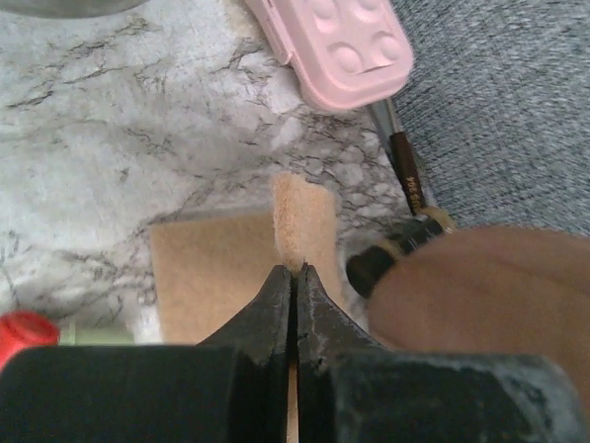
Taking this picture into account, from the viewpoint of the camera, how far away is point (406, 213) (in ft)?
1.27

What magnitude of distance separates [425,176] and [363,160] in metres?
0.12

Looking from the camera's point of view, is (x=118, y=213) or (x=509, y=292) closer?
(x=509, y=292)

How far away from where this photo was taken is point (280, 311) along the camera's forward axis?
0.315 feet

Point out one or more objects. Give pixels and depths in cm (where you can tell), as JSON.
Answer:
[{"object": "tan square", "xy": [214, 276], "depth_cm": 28.5}, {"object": "thin tan strip", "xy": [303, 212]}]

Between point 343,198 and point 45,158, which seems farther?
point 343,198

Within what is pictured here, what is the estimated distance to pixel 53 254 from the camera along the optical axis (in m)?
0.27

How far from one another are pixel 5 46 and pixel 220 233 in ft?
0.66

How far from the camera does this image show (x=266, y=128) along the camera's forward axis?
13.61 inches

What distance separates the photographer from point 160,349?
0.03m

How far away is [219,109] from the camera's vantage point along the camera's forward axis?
332mm

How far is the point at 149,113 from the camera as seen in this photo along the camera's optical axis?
309 mm

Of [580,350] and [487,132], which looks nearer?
[580,350]

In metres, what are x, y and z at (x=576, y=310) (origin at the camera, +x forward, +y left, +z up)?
(0.161, -0.120, -0.038)

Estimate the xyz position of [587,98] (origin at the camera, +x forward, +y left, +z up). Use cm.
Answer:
(30.0, -23.0, 9.7)

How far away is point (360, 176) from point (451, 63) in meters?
0.15

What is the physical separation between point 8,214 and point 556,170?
43.3cm

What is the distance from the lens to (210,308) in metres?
0.28
